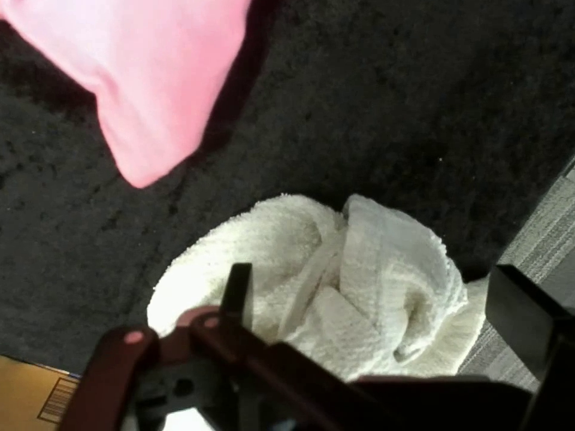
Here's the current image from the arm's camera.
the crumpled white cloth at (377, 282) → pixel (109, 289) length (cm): 15.2
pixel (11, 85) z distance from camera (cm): 18.7
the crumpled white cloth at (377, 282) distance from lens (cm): 14.9
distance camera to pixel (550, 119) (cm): 19.6
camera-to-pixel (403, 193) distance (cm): 21.2
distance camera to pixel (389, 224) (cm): 16.7
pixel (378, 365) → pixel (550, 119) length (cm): 13.7
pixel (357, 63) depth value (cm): 18.5
